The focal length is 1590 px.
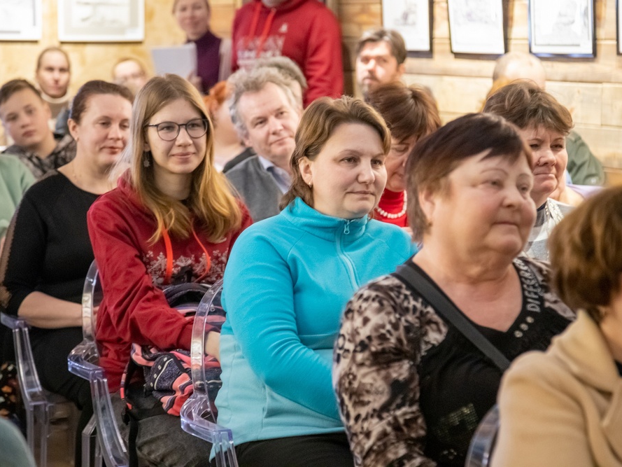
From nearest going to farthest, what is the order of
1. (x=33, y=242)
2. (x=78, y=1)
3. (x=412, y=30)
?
(x=33, y=242) → (x=412, y=30) → (x=78, y=1)

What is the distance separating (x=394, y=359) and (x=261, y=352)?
829 mm

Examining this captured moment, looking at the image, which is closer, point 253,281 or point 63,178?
point 253,281

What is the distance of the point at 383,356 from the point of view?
9.45 feet

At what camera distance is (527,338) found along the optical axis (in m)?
2.99

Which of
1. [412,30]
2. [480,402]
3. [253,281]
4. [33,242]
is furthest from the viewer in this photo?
[412,30]

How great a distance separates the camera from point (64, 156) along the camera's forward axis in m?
8.64

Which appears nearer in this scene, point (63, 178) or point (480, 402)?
point (480, 402)

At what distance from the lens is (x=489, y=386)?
2.85 metres

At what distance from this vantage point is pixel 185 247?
16.7 feet

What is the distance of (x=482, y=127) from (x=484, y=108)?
59.9 inches

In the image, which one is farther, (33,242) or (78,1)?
(78,1)

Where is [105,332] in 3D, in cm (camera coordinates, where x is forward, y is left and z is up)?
(495, 64, -31)

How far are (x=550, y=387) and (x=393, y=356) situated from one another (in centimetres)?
56

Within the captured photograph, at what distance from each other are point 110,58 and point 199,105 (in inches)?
366

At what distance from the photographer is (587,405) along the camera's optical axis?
2.35 metres

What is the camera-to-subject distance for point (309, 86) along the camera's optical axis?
10485 millimetres

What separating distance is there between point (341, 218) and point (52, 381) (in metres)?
1.81

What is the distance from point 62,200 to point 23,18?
8268 millimetres

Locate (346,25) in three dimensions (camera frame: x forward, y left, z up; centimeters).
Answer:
(1118, -25, 146)

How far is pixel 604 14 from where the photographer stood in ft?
25.2

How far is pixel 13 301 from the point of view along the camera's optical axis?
558cm

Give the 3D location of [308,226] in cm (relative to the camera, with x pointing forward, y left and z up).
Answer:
(403, 1, 2)
